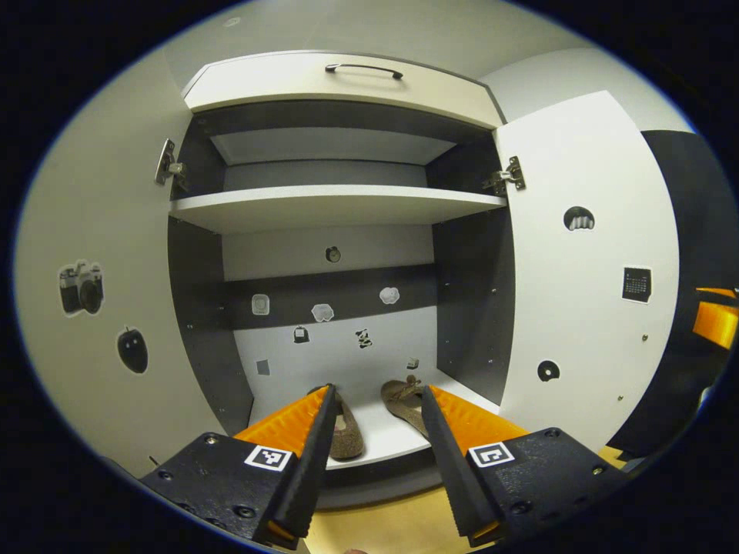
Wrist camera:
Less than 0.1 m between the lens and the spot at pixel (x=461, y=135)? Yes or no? No.
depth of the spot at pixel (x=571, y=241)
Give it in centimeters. That's 22.0 cm.
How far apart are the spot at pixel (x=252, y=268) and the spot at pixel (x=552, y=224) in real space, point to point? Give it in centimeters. Estimated: 53.0 cm.
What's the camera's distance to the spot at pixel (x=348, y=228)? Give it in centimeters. 51.8 cm or so.
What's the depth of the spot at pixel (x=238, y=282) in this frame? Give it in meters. It's about 0.463 m away.
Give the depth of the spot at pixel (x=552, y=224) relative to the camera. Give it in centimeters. Approximately 24.5 cm.
